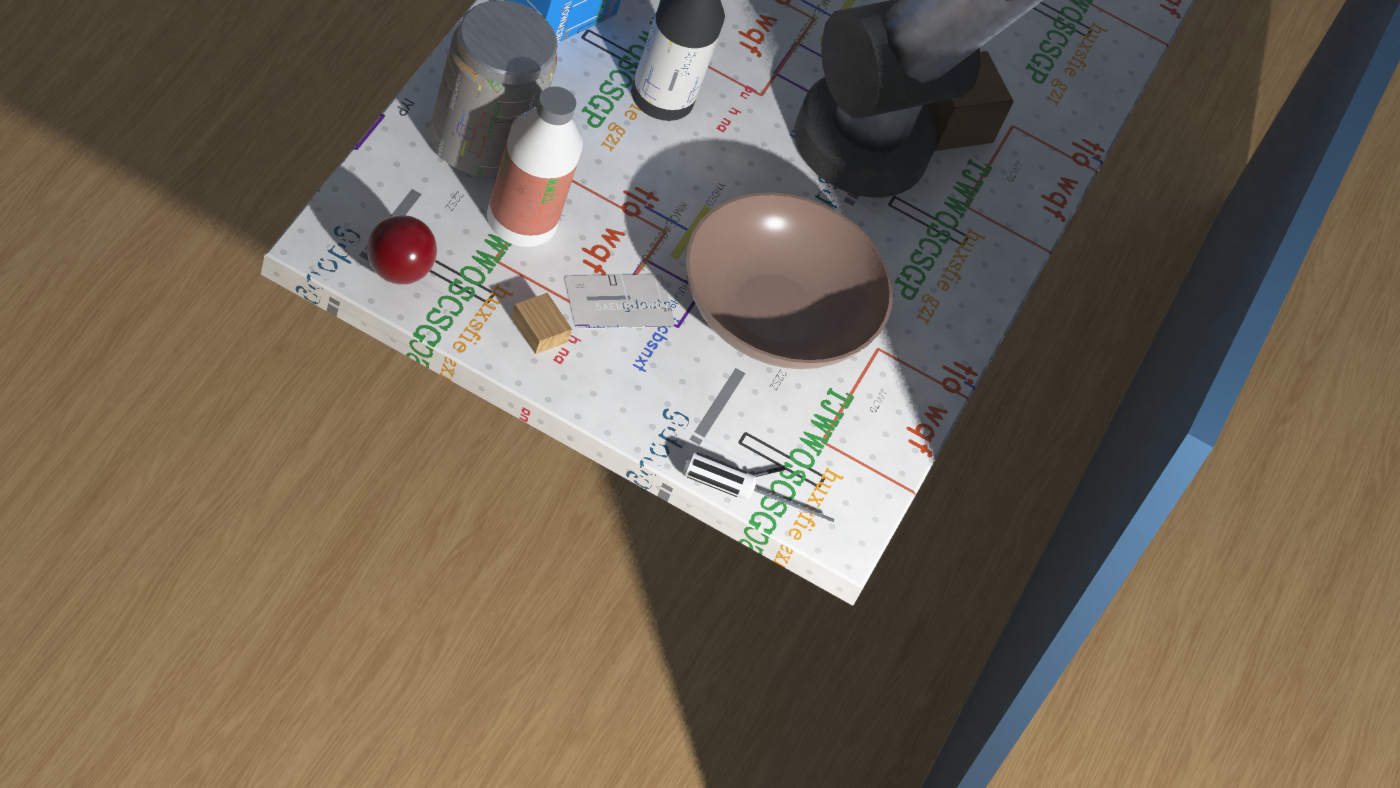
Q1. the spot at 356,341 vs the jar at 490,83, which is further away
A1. spot at 356,341

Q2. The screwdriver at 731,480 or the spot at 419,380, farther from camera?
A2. spot at 419,380

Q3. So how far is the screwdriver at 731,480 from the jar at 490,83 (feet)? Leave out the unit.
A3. 1.2

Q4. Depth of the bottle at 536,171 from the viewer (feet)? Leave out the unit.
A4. 7.8

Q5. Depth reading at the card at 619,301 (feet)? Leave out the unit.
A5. 8.0

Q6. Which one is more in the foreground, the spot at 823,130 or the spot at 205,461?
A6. spot at 823,130

